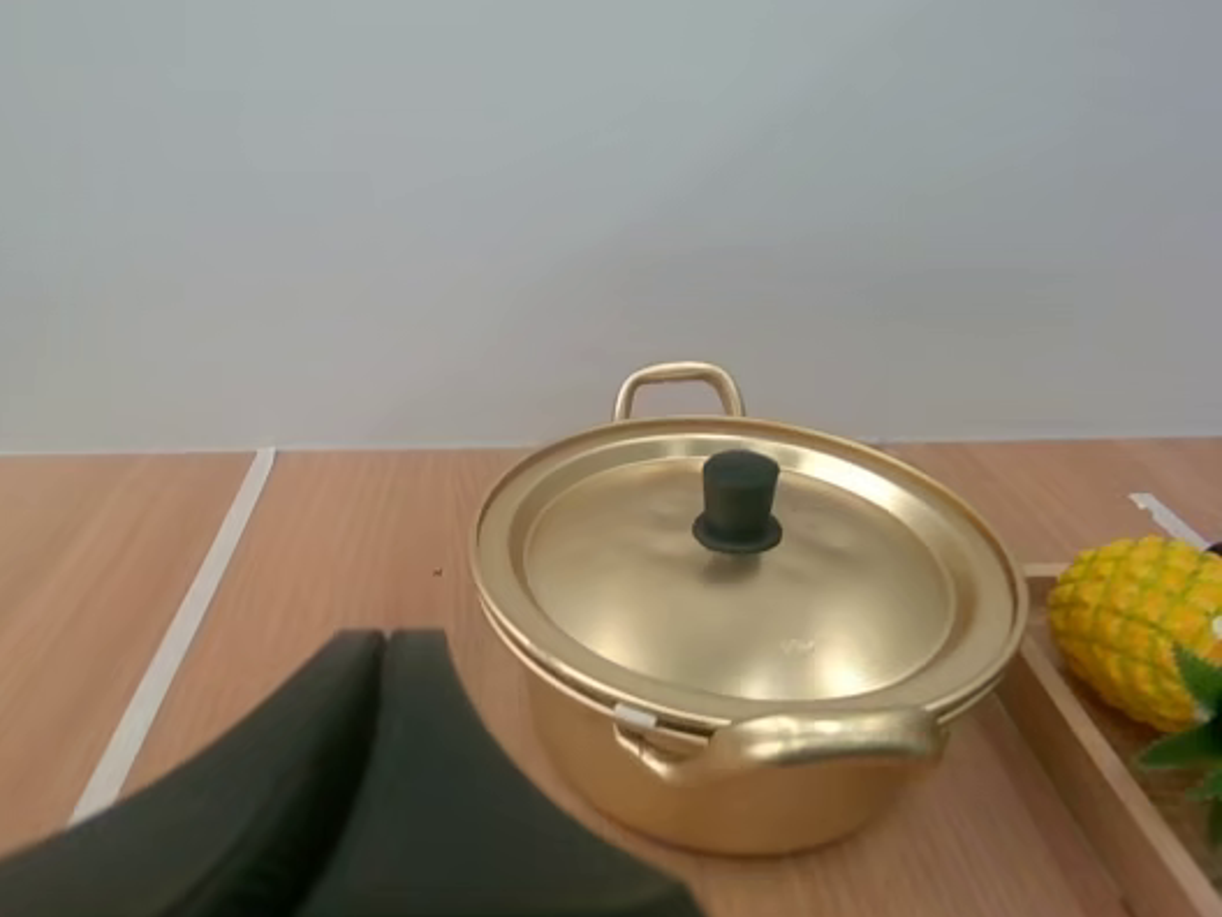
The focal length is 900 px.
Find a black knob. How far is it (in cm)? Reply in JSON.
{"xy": [737, 503], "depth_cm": 27.5}
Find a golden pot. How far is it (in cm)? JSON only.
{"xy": [753, 654], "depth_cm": 24.7}
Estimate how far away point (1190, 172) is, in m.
0.418
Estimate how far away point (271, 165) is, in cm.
43.2
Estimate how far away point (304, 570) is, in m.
0.410
